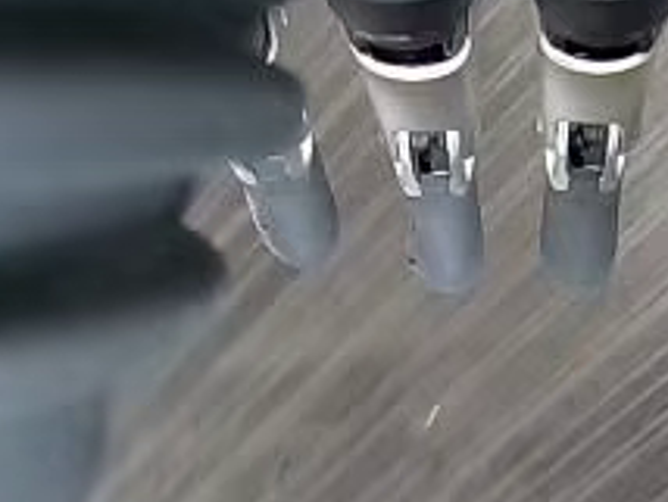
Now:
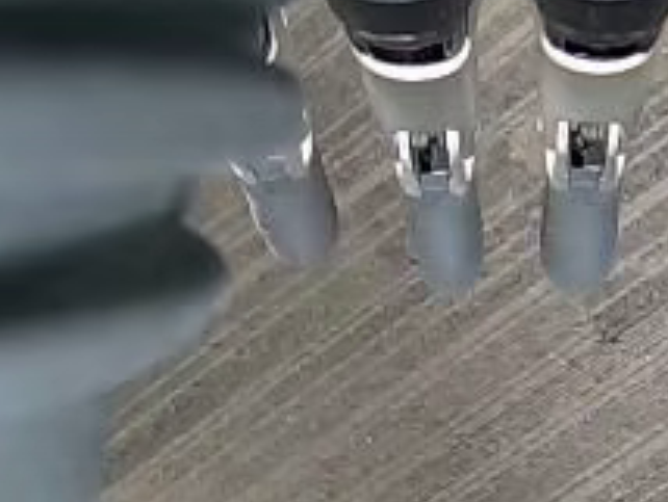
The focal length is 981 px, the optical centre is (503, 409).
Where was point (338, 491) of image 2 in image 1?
[445, 315]
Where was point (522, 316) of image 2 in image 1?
hidden
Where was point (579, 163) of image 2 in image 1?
on the gripper
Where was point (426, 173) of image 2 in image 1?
on the gripper
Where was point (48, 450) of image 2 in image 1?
on the gripper
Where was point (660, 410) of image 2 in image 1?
out of view
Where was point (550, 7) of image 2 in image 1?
on the gripper
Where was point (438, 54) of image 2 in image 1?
on the gripper
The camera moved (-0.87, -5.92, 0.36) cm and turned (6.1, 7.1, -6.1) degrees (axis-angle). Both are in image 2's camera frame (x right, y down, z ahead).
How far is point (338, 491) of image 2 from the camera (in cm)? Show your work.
Match in image 1: (445, 315)
Lens distortion: small
Corrected for the turn = (445, 315) rotated by (-6.1, -7.1, 6.1) degrees = (327, 407)
Disparity in y = 407 − 491 = -84 px
Pixels from centre = 407 − 409 = -2 px
Depth = (focal length × move down − pixels from centre × move ahead) ÷ disparity = (981 × (-5.92) − (-2) × 0.36) ÷ (-84) = (-5807.52 − (-0.72)) ÷ (-84) = -5806.8 ÷ (-84) = 69.1 cm
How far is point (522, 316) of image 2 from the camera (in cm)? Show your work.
Match in image 1: hidden, so can't triangulate
Depth by eye ≈ 65.6 cm
